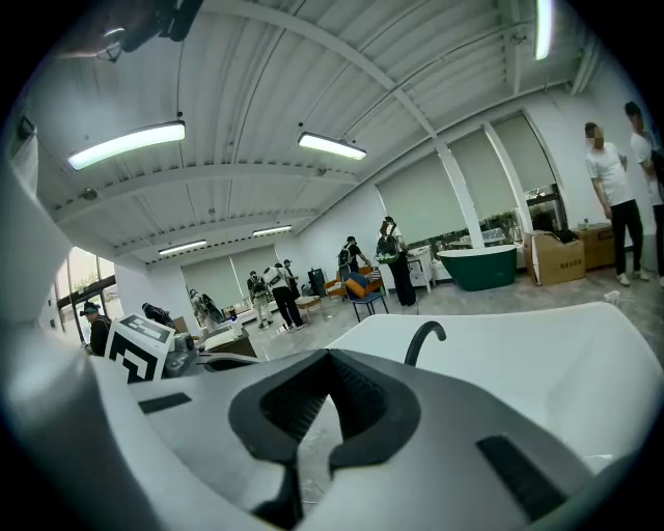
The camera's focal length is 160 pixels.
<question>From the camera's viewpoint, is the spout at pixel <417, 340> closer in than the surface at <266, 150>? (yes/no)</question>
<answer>yes</answer>
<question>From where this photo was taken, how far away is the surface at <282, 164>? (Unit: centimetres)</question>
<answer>The depth is 210.8 cm.</answer>
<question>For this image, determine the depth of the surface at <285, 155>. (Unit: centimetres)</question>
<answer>Approximately 193.0 cm.</answer>
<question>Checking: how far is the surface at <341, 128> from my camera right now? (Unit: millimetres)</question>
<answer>Around 1714 mm.</answer>
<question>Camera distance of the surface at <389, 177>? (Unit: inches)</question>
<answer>The camera is 116.7 in from the surface at <389, 177>.</answer>
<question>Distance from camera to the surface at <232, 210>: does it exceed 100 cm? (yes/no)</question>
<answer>yes</answer>
